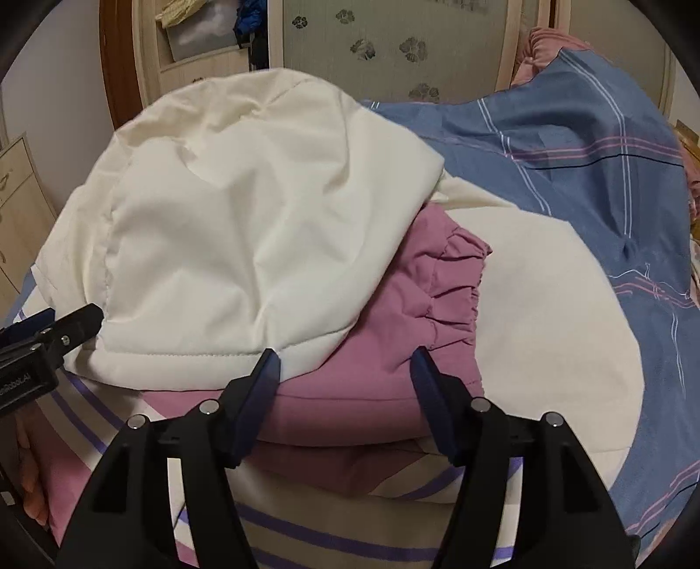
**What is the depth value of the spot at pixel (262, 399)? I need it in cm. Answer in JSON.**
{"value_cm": 9.1}

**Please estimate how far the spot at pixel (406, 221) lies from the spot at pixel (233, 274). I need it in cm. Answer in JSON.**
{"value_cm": 9.3}

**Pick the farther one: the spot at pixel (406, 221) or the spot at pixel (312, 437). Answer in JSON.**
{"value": "spot at pixel (406, 221)"}

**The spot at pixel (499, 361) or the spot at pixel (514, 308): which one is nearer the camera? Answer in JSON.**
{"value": "spot at pixel (499, 361)"}

